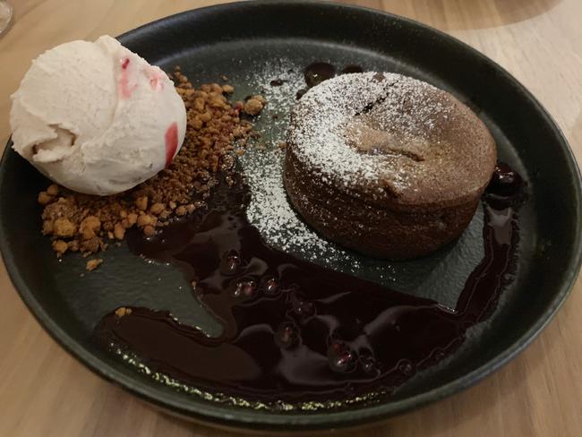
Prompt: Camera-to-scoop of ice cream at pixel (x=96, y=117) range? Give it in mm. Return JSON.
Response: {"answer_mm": 255}

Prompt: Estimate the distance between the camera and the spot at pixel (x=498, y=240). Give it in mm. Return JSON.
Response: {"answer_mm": 269}

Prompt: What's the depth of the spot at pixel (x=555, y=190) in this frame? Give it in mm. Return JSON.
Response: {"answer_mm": 272}

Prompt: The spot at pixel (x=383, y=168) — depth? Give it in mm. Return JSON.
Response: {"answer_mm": 252}

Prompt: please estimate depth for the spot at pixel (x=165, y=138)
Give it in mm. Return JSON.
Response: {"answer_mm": 270}

